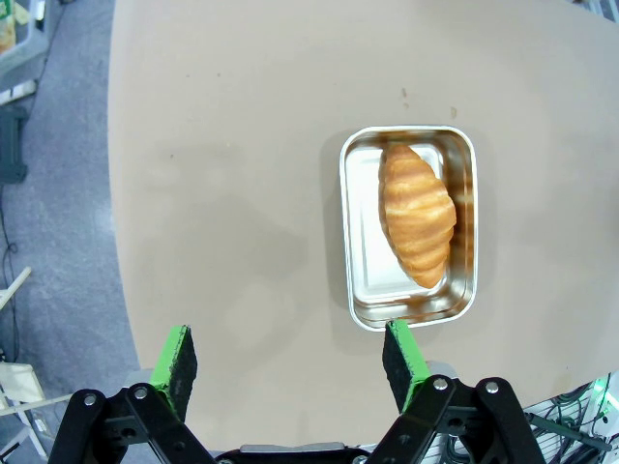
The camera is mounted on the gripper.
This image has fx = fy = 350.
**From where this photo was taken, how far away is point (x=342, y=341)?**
15.0 in.

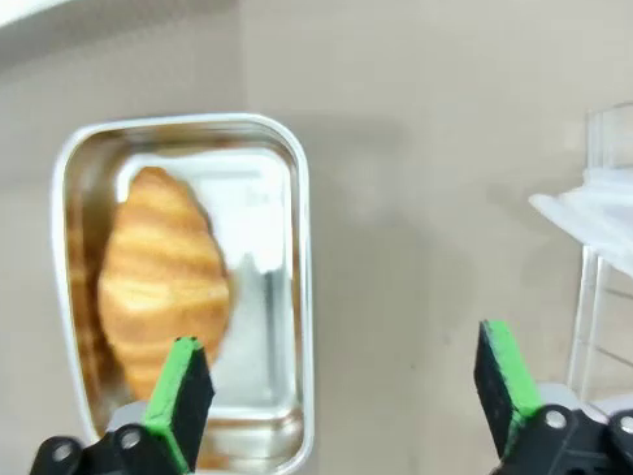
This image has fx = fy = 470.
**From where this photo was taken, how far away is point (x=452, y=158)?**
10.5 in.

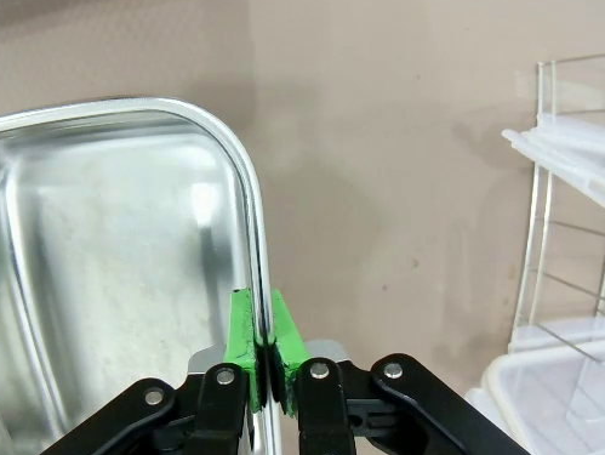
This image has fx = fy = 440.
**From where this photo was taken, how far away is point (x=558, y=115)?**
11.5 in.

